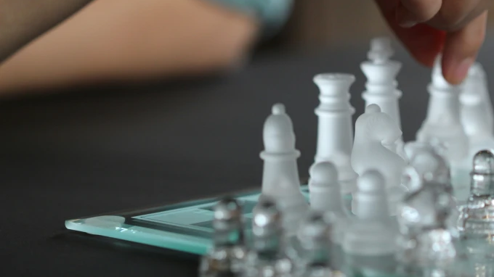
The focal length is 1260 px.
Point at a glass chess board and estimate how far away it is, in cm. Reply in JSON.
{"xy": [168, 222], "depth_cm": 42.9}
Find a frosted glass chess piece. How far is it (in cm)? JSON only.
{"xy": [447, 125], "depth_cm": 54.6}
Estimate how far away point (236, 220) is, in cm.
36.9
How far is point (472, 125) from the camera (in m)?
0.569
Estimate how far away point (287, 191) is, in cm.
43.4
